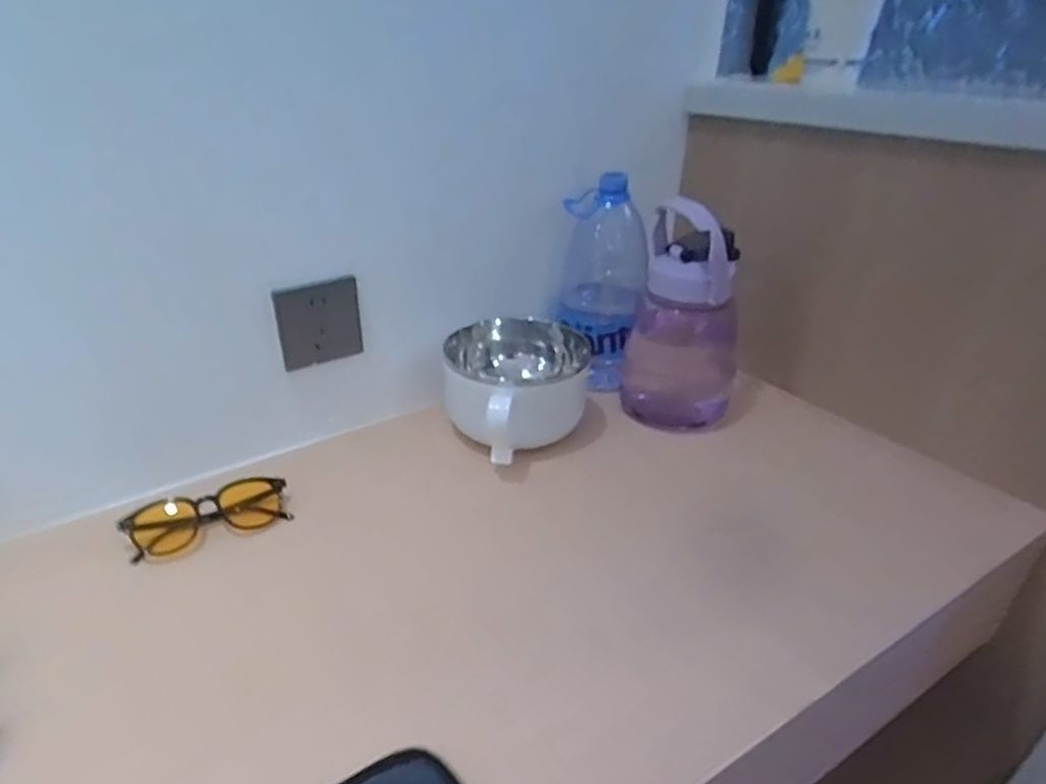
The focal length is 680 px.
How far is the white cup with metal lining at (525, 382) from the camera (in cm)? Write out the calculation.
Edges: (443, 390), (587, 390)
Actual size ≈ 15.1 cm
Size in pixels = 587 - 443 = 144 px
Depth = focal length × actual size / size in pixels = 680 × 15.1 / 144 = 71.3 cm
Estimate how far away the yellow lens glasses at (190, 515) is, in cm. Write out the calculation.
Edges: (123, 534), (286, 483)
Actual size ≈ 15.4 cm
Size in pixels = √((286 - 123)² + (534 - 483)²) = 171 px
Depth = focal length × actual size / size in pixels = 680 × 15.4 / 171 = 61.2 cm
